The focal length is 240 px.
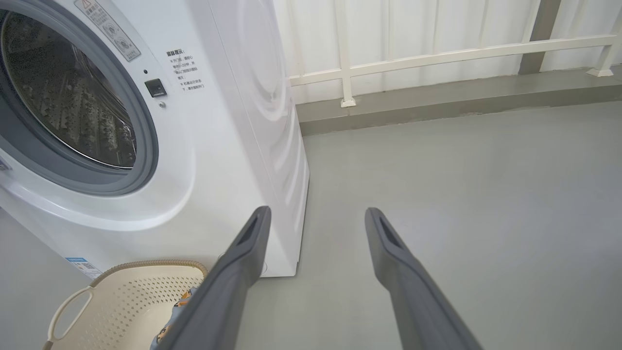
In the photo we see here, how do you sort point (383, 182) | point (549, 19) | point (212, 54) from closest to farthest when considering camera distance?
point (212, 54) → point (383, 182) → point (549, 19)

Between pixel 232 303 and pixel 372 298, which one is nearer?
pixel 232 303

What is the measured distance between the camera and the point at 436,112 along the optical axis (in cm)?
104.2

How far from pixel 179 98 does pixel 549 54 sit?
5.339ft

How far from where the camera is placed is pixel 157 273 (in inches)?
20.70

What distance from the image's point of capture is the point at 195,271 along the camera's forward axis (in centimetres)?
49.4

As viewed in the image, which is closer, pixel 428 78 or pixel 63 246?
pixel 63 246

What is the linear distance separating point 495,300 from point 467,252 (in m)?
0.117

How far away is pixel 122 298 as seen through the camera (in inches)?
21.25

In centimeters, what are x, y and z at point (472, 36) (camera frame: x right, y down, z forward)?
(72.1, -69.1, 101.2)

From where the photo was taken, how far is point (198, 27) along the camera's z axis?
255mm

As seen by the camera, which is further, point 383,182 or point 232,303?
point 383,182

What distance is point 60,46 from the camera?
53.3 cm

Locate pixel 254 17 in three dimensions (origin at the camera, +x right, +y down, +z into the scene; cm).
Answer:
(-8.8, -29.2, 38.9)

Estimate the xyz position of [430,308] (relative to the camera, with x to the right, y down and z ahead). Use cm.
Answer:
(3.3, 3.0, 6.2)

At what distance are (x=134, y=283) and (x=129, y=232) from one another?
0.145m

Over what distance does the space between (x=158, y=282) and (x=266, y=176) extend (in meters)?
0.381

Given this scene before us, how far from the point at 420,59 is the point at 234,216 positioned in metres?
1.110

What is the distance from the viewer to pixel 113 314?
1.708ft

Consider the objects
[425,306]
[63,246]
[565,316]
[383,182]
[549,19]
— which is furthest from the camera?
[549,19]

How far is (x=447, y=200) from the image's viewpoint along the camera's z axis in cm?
67.8

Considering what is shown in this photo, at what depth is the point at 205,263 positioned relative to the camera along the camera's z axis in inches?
21.14

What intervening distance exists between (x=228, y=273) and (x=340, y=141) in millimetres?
1044
